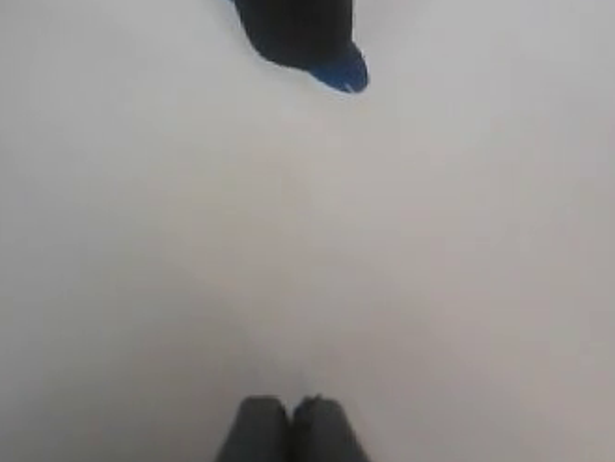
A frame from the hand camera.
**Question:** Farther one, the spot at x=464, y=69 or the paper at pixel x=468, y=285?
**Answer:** spot at x=464, y=69

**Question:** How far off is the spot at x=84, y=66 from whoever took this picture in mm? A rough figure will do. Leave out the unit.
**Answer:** 146

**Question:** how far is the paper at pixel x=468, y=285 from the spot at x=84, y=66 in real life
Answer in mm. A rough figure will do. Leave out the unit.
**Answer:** 74

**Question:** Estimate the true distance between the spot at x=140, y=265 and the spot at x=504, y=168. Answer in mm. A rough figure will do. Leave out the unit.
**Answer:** 77

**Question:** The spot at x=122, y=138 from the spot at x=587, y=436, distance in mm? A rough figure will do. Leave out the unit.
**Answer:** 92

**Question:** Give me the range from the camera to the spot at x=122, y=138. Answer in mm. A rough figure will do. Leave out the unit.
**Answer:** 142

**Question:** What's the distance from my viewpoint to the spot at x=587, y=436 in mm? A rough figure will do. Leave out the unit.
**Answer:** 157

